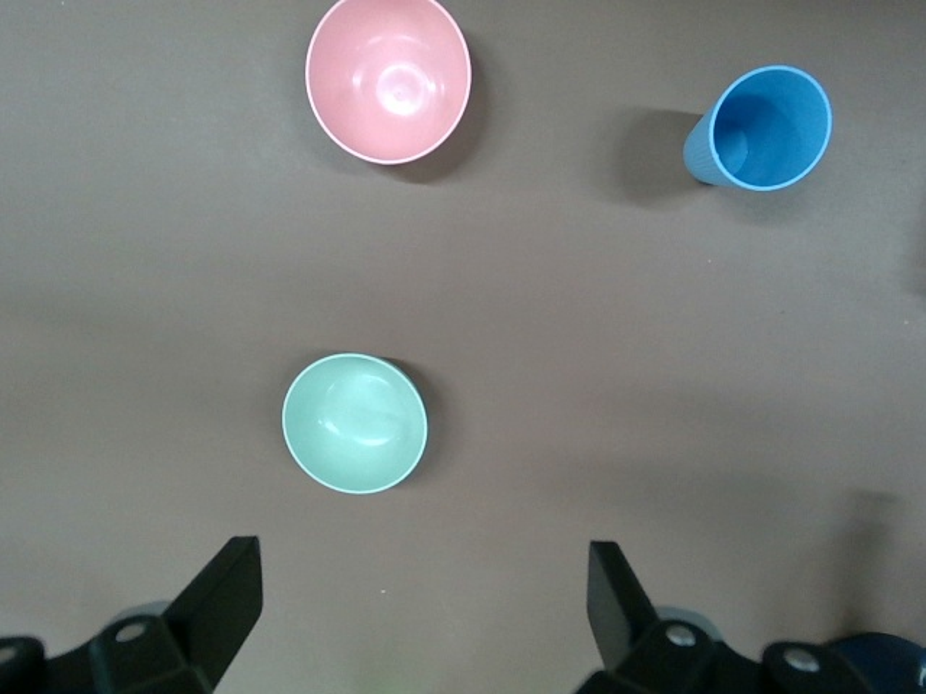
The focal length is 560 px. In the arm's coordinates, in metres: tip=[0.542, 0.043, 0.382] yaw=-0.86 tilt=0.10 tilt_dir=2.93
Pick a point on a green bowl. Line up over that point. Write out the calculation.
Green bowl: pixel (355, 418)
Spot straight below the gripper: (483, 340)
Error right in the picture ≈ -0.129 m
Error up in the picture ≈ -0.078 m
Picture right, in the arm's axes = (cos(yaw), sin(yaw)) = (cos(-0.86), sin(-0.86)) = (0.652, -0.758)
Picture up, in the arm's axes = (-sin(yaw), cos(yaw)) = (0.758, 0.652)
Move = error right × picture right + error up × picture up = -0.129 × (0.652, -0.758) + (-0.078) × (0.758, 0.652) = (-0.143, 0.047) m
Target = tip + move = (0.542, 0.043) + (-0.143, 0.047) = (0.399, 0.090) m
Length of the move = √((-0.143)² + 0.047²) = 0.151 m
Lined up already (within 0.02 m)? 0.151 ≥ 0.02, so no
